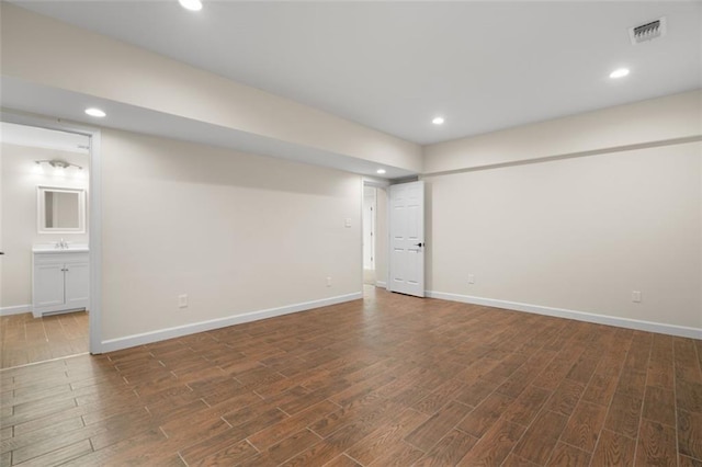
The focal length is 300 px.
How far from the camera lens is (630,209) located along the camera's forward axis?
3.96 m

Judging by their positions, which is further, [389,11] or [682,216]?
[682,216]

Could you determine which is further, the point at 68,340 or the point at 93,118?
the point at 68,340

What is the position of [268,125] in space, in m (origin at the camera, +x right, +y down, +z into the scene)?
(-0.98, -1.27, 3.57)

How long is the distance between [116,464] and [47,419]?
0.88 metres

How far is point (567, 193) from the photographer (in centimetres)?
444

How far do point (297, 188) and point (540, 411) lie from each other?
4085mm

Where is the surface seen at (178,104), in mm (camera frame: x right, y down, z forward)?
(-1668, -1244, 2926)

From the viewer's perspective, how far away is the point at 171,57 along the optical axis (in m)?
2.87

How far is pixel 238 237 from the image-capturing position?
4.25 meters

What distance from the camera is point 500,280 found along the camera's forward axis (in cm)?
507

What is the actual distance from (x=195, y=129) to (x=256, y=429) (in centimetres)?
296

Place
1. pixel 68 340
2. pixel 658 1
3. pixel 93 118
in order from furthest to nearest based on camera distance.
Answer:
pixel 68 340 → pixel 93 118 → pixel 658 1

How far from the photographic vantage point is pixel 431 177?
5.97 m

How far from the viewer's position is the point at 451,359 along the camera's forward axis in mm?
3035

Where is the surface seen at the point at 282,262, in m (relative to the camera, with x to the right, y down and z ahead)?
(-1.07, 0.45, 4.73)

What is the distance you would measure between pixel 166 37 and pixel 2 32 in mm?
1021

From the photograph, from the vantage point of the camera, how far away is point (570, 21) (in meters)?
2.38

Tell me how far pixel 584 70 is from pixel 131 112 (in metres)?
4.47

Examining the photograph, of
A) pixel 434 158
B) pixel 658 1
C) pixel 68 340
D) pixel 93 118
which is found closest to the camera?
pixel 658 1

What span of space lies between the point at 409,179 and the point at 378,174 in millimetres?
706

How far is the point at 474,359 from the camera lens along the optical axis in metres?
3.04
